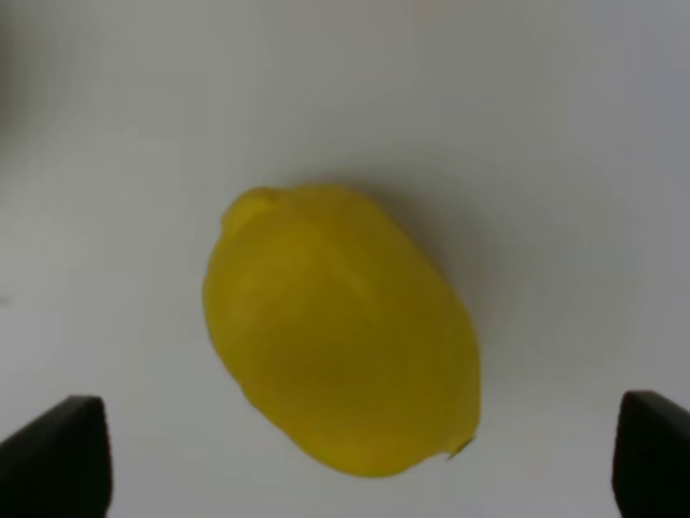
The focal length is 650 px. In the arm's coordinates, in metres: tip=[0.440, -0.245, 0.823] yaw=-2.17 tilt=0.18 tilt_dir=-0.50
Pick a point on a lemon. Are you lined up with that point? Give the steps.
Lemon: at (340, 329)
Where the gripper would land: (365, 345)
Error right in the picture ≈ -0.006 m
Error up in the picture ≈ 0.003 m
Picture right, in the arm's axes = (cos(yaw), sin(yaw)) = (cos(-2.17), sin(-2.17)) = (-0.564, -0.826)
Picture up, in the arm's axes = (-sin(yaw), cos(yaw)) = (0.826, -0.564)
Move = error right * picture right + error up * picture up = -0.006 * (-0.564, -0.826) + 0.003 * (0.826, -0.564) = (0.006, 0.003) m
Goal = tip + move = (0.440, -0.245) + (0.006, 0.003) = (0.446, -0.242) m
Length of the move = sqrt(0.006^2 + 0.003^2) = 0.007 m
Lined up (within 0.02 m)? 0.007 < 0.02, so yes
